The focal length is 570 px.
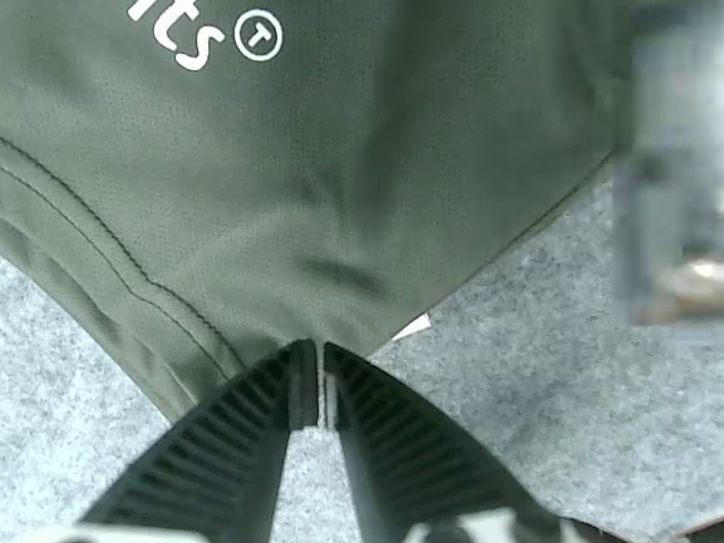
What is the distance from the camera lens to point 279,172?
6.30 inches

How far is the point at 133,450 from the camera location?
0.649 ft

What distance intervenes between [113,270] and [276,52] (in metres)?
0.081

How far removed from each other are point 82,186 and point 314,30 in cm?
7.9

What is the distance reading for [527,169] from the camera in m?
0.163

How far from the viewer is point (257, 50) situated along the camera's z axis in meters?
0.148

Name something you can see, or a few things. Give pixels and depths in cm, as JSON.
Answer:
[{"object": "small white tag", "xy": [413, 329], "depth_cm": 18.2}]

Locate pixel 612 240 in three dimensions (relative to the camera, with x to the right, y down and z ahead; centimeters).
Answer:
(7.5, -0.9, 17.1)

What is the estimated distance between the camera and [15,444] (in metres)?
0.196

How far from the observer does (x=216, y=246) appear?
168 mm

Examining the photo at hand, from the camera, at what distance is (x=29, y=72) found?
0.149 metres

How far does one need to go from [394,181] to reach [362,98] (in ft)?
0.081

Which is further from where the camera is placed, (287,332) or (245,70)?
(287,332)

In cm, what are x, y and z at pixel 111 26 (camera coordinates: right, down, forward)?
(-6.5, -6.3, 14.5)

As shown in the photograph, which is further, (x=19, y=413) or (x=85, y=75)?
(x=19, y=413)

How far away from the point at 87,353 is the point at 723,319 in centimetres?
20.3

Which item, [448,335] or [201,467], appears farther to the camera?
[448,335]

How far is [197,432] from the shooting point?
3.85 inches
